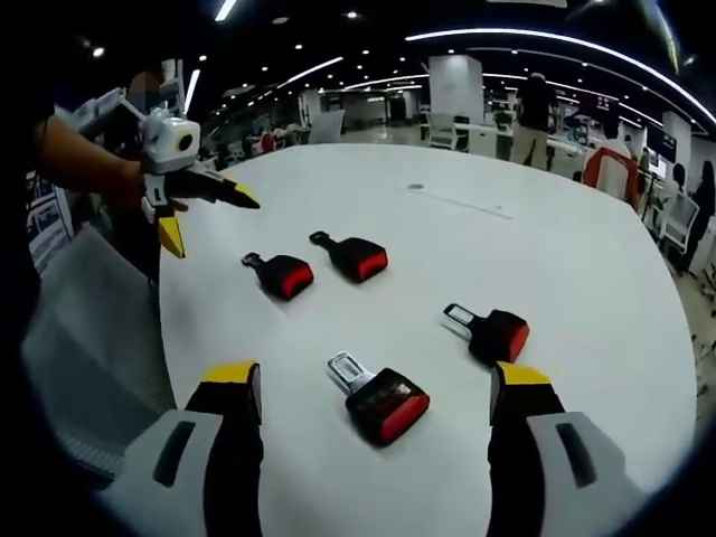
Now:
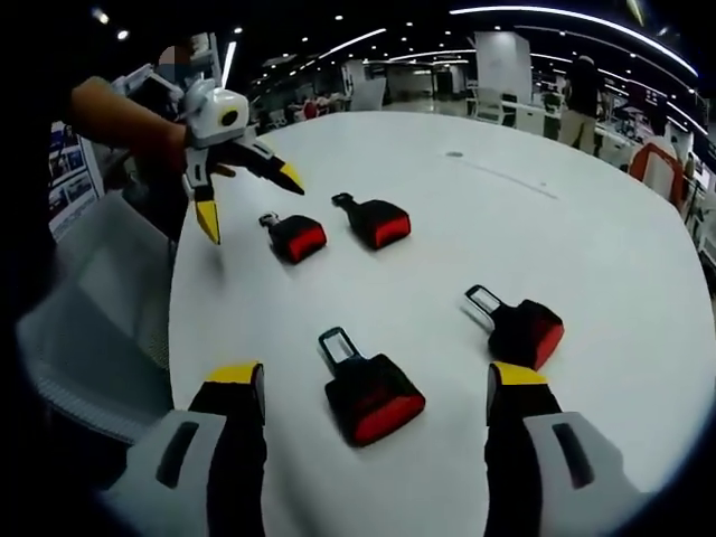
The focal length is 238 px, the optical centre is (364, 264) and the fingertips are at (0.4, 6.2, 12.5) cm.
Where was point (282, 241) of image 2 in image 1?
[271, 280]
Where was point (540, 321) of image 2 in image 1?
[509, 325]
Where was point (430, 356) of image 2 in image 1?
[422, 366]
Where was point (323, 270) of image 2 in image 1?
[315, 304]
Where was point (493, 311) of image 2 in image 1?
[469, 323]
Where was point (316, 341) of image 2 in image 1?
[325, 366]
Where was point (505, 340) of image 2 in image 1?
[482, 345]
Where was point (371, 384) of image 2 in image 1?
[384, 392]
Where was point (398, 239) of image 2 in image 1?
[379, 272]
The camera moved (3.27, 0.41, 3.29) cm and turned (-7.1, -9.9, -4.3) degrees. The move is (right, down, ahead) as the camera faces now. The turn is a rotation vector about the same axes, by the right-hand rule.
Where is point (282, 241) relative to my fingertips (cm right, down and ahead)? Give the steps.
Same point in image 1: (271, 280)
Lens distortion: small
Corrected for the turn = (271, 280) rotated by (7.1, 9.9, 4.3) degrees = (316, 245)
Shift in x = 316 − 282 = 34 px
Pixels from centre = 316 − 364 = -48 px
Depth = (focal length × move right − pixels from centre × move ahead) ÷ shift = (238 × 3.27 − (-48) × 3.29) ÷ 34 = (778.26 − (-157.92)) ÷ 34 = 936.18 ÷ 34 = 27.5 cm
Right of the camera ≈ -10.0 cm
Down from the camera ≈ -2.8 cm
From the fingertips = (right, down, depth) − fingertips = (-10.0, -2.8, 27.5) − (0.4, 6.2, 12.5) = (-10.4, -9.0, 15.0) cm
Would closing now pinch that exact spot? no
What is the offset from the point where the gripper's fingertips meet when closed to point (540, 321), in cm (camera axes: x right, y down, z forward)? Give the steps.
Same point in image 1: (509, 325)
Lens distortion: too large to triangulate
Depth ≈ 13.5 cm
Right of the camera ≈ 12.9 cm
Down from the camera ≈ 4.2 cm
From the fingertips = (right, down, depth) − fingertips = (12.9, 4.2, 13.5) − (0.4, 6.2, 12.5) = (12.5, -2.0, 1.0) cm
Would closing now pinch that exact spot? no
